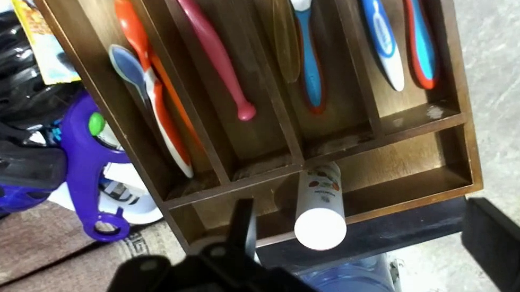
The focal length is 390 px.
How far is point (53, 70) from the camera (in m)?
0.666
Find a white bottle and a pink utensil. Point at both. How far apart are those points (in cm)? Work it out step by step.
White bottle: at (320, 229), depth ≈ 30.5 cm
Pink utensil: at (211, 43), depth ≈ 31.5 cm
Offset across the image ≈ 17.2 cm
Depth offset = 31.5 − 30.5 = 1.0 cm
Total distance = √(offset across the image² + depth offset²) = √(17.2² + 1.0²) = 17.2 cm
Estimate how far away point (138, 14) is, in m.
0.287
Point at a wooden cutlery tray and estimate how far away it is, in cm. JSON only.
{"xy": [395, 136], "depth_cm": 31.7}
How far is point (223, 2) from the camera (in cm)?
30.5
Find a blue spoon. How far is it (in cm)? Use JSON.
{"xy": [127, 66], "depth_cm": 33.5}
